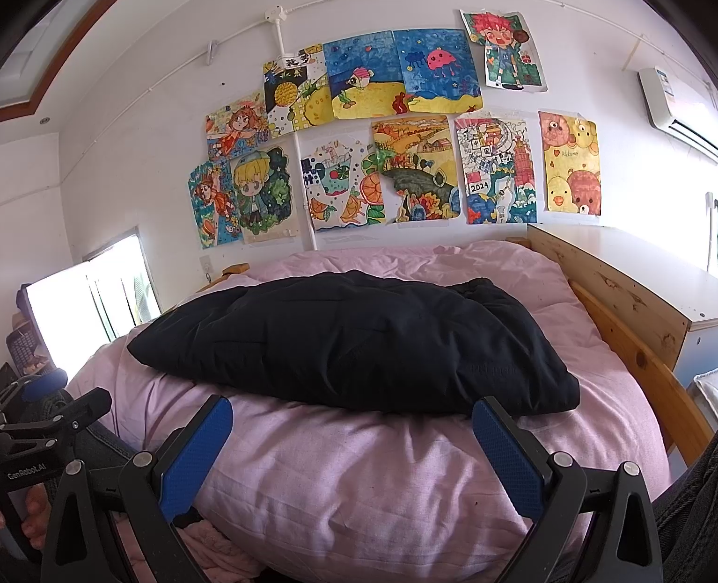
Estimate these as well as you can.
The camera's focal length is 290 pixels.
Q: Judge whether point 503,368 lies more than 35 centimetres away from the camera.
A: no
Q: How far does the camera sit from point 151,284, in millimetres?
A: 1327 millimetres, roughly.
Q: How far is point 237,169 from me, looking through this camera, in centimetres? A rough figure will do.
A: Around 99 centimetres.
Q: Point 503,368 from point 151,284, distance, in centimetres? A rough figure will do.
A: Best guess: 173 centimetres.
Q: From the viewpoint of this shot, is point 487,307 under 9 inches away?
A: no
